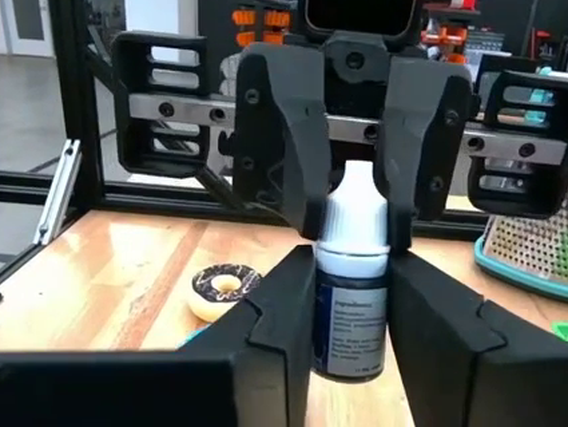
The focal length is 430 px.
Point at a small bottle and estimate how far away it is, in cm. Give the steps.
Pixel: (352, 248)
Edges: (350, 161), (350, 380)
Size in the image = 380 − 161 = 219 px
Real size ≈ 5.0 cm
Distance from the camera = focal length × real size ÷ size in the image = 430 × 5.0 ÷ 219 = 9.8 cm
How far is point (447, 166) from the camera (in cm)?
16.2
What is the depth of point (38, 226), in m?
0.562
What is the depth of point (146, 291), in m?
0.475
